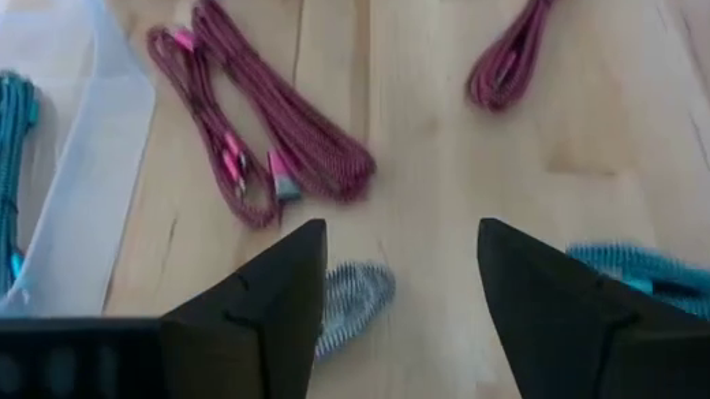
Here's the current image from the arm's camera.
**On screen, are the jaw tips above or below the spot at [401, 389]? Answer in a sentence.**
The jaw tips appear above the spot at [401, 389] in the 2D image.

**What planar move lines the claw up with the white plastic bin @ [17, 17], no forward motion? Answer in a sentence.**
Go 25.7 cm to the left and 4.4 cm up.

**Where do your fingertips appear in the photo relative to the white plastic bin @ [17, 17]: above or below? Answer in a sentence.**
In the photo, the fingertips are below the white plastic bin @ [17, 17].

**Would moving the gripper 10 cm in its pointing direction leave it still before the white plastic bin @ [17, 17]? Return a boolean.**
true

